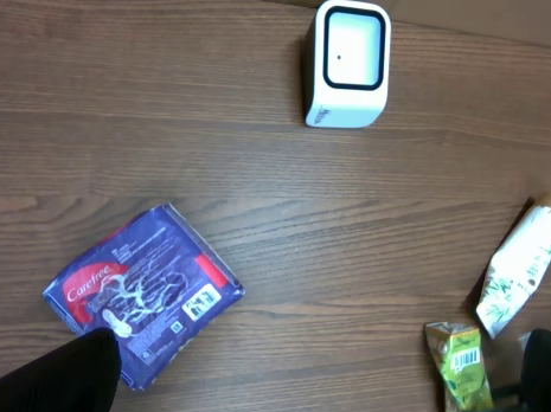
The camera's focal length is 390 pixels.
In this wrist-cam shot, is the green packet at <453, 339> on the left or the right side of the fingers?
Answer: right
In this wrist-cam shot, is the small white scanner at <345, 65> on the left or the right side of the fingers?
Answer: right
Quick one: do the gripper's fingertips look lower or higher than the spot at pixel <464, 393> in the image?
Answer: higher
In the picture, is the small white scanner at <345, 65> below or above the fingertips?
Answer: above
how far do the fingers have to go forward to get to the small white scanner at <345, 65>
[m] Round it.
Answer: 0.38 m
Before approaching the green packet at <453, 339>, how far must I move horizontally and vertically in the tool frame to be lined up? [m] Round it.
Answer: 0.16 m right and 0.25 m down
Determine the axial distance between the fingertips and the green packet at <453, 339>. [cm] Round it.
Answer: 26 cm
